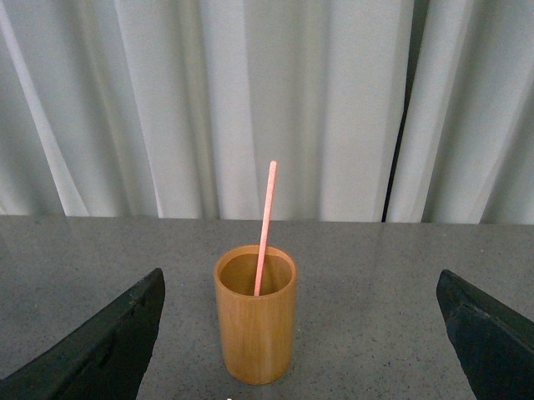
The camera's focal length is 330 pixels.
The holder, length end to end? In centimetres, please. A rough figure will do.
The maximum extent of the holder is roughly 15cm.
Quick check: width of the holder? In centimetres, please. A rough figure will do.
The real width of the holder is roughly 7cm.
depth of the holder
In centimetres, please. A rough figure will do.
The range from the camera to the holder is 31cm.
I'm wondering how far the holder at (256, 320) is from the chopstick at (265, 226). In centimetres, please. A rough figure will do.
A straight line from the chopstick to the holder would be 10cm long.
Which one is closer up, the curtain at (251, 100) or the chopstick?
Comparing the curtain with the chopstick, the nearer to the camera is the chopstick.
